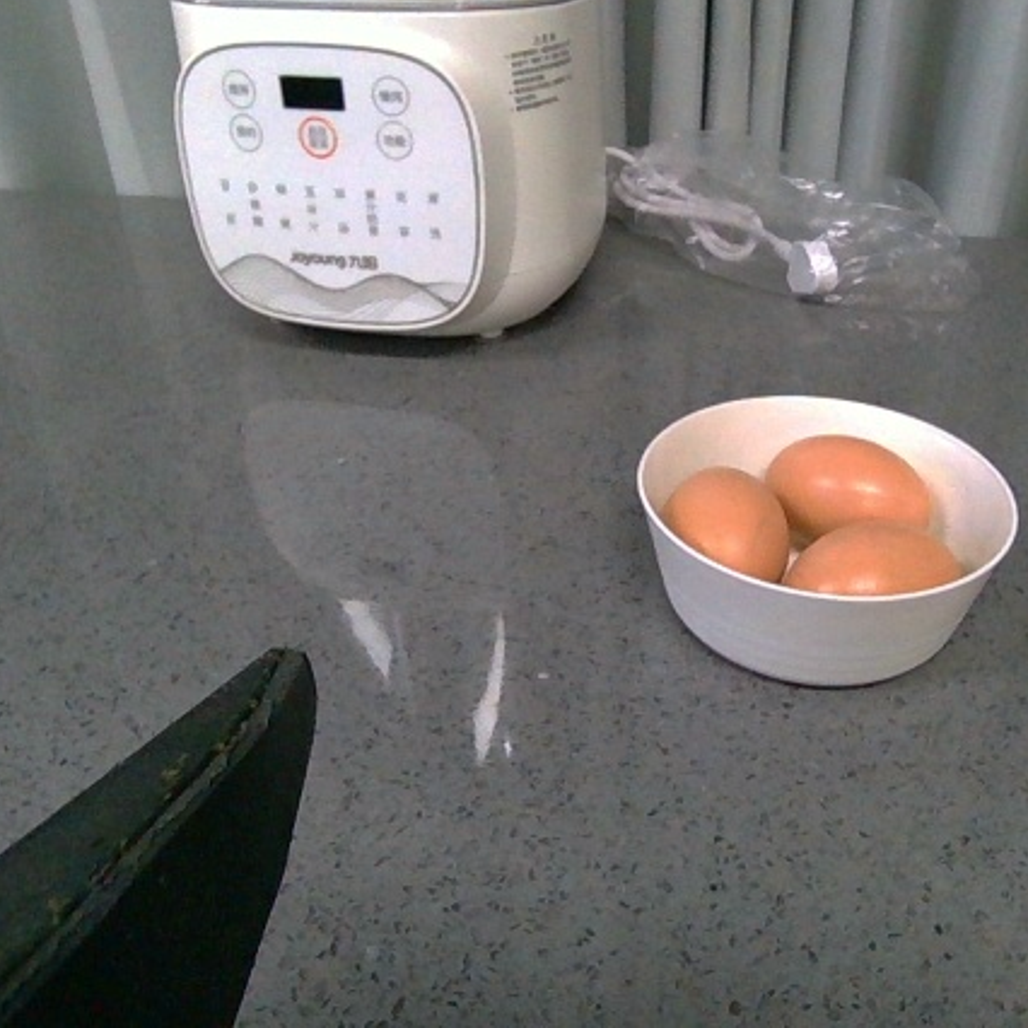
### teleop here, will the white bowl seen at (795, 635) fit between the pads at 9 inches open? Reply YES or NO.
YES

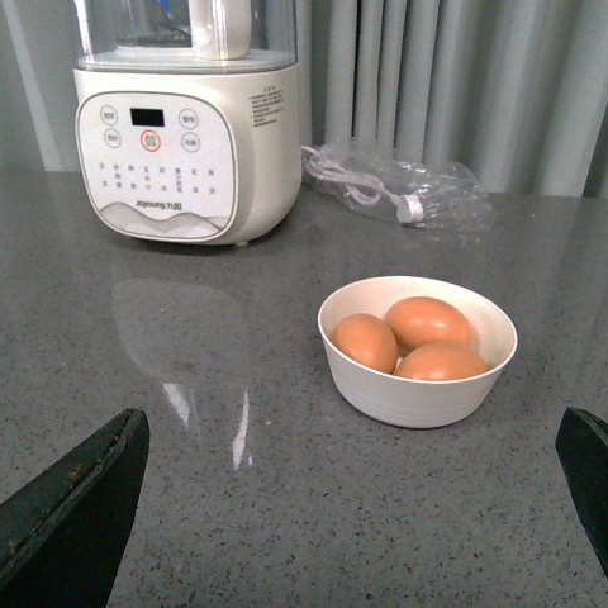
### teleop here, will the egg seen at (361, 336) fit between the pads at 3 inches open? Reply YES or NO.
YES

